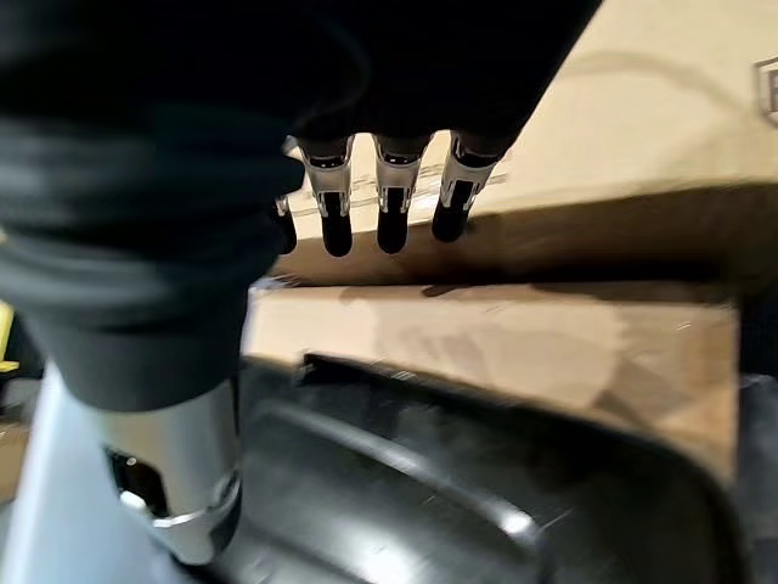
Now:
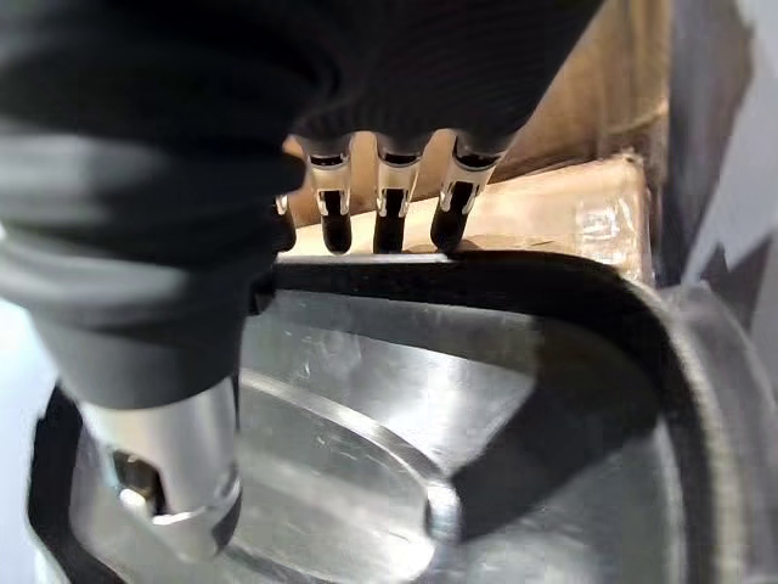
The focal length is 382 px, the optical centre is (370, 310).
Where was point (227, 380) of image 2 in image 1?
on the gripper
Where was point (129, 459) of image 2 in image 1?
on the gripper
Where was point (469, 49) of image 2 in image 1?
on the gripper
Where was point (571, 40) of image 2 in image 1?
on the gripper
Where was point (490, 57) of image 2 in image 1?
on the gripper
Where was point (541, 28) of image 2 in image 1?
on the gripper
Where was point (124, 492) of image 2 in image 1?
on the gripper
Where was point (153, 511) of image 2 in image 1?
on the gripper
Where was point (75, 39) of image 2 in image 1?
on the gripper
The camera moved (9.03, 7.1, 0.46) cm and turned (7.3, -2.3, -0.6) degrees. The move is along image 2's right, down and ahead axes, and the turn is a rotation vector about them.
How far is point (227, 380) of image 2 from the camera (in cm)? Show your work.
Same point in image 1: it moves with the camera, so can't triangulate
Depth ≈ 7.4 cm
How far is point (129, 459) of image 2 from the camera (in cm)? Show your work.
Same point in image 1: it moves with the camera, so can't triangulate
Depth ≈ 7.2 cm
